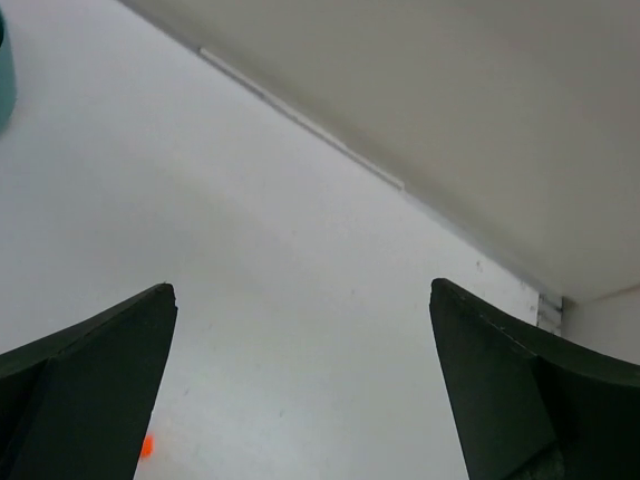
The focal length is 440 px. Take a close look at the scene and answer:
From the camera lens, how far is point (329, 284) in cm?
48.2

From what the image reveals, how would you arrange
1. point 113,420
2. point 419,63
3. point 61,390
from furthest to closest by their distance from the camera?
point 419,63, point 113,420, point 61,390

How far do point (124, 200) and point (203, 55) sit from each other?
0.800 feet

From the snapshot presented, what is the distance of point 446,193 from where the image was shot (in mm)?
611

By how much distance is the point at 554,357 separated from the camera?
81 millimetres

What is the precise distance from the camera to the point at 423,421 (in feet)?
1.513

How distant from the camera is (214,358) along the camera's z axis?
15.53 inches

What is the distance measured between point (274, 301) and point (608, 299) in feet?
1.660

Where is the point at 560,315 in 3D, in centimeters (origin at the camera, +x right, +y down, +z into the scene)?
(36.3, 11.4, 66.4)

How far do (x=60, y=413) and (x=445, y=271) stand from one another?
532 mm

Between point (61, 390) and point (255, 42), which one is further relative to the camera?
point (255, 42)

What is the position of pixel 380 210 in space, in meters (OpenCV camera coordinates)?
(0.078, -0.038, 0.566)

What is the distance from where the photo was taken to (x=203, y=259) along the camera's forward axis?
0.430 meters

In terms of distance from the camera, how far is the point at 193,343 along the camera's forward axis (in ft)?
1.286

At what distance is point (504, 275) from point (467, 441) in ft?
1.816

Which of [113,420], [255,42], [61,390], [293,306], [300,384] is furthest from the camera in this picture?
[255,42]

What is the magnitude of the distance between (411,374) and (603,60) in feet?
1.195

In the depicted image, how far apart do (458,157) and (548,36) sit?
0.574 feet

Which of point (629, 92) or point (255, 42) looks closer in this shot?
point (629, 92)

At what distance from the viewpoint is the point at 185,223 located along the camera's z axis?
1.436ft

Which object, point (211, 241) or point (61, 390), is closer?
point (61, 390)

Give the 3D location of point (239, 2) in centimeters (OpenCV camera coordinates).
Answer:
(-9.5, -27.9, 51.0)

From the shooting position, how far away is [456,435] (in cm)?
47.1
